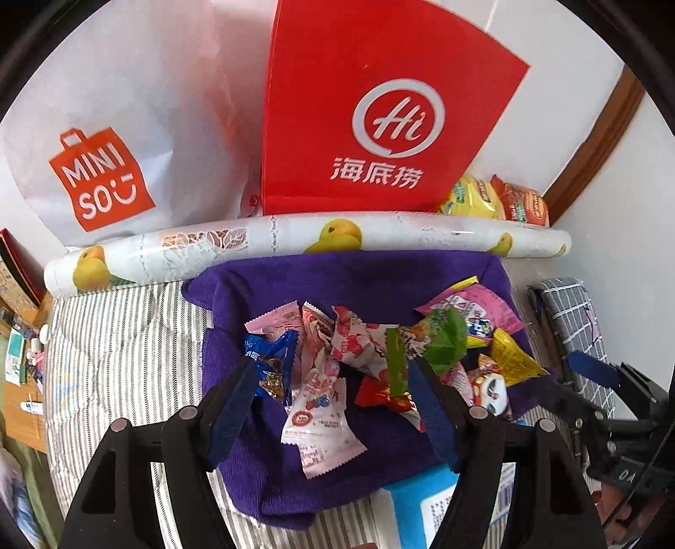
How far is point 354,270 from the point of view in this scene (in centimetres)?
25.5

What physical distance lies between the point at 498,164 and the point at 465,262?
28.3 cm

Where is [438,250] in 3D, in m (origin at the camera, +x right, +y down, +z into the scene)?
(0.121, -0.049, 0.278)

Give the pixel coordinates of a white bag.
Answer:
(106, 127)

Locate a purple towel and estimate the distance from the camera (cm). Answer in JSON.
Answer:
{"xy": [321, 279], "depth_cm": 24.6}

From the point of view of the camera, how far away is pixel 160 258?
187 millimetres

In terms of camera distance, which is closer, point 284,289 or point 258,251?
point 258,251

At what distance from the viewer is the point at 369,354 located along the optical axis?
0.202 m

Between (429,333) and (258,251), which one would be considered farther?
(258,251)

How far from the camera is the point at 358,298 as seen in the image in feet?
0.855

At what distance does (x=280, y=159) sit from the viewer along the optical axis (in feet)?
0.672

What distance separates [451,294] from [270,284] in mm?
185

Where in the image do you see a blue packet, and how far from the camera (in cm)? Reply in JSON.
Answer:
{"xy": [270, 351], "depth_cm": 17.6}

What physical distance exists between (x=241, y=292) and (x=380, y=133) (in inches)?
7.31

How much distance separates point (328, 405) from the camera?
0.161 m

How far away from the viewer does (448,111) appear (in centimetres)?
17.2

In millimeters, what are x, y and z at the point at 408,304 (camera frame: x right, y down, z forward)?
(80, 13, 270)

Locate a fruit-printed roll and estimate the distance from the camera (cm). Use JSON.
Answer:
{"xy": [295, 245], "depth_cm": 22.3}

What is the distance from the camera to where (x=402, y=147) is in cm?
20.8

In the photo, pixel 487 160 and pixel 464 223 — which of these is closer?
pixel 464 223

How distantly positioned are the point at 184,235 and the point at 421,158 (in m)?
0.232
